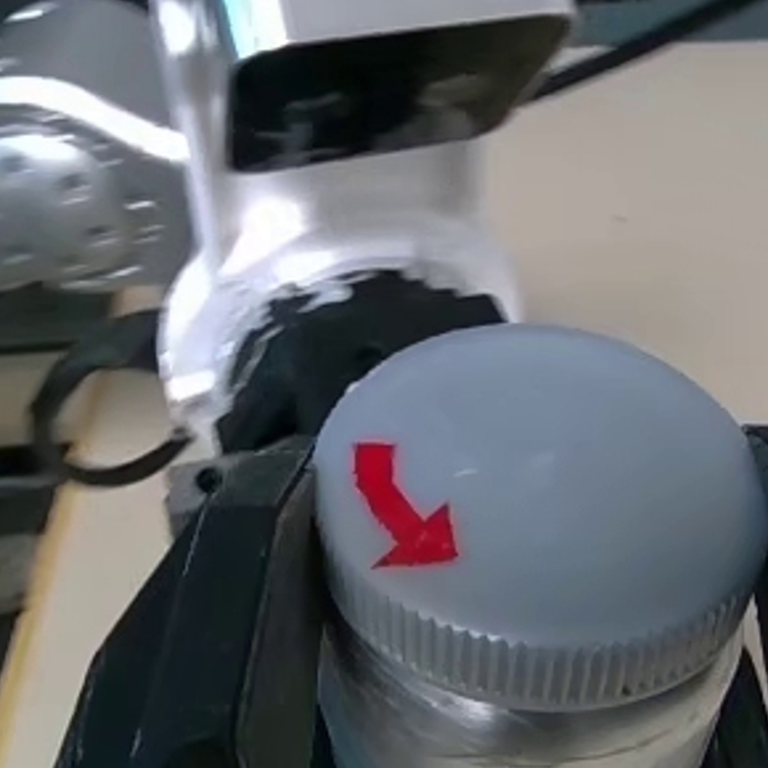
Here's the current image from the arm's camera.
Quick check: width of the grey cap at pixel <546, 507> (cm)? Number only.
4.7
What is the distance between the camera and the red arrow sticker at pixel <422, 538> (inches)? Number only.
4.1
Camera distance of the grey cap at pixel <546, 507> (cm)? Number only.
10.5
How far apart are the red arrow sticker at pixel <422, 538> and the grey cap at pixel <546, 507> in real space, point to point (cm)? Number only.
1.3
